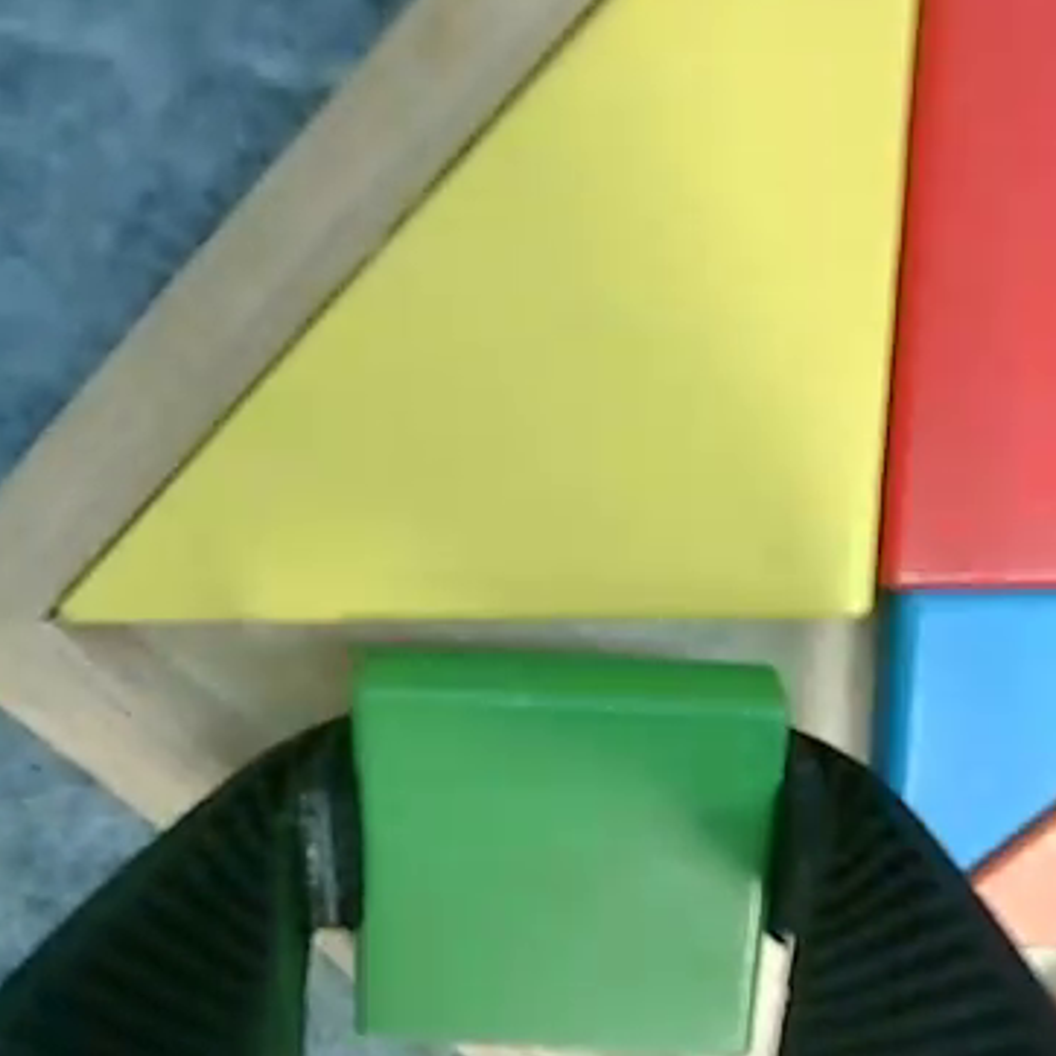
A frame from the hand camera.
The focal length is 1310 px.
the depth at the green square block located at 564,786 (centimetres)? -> 11.0 cm.
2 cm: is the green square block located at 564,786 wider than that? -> Yes.
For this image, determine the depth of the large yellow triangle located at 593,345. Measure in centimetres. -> 10.3 cm.
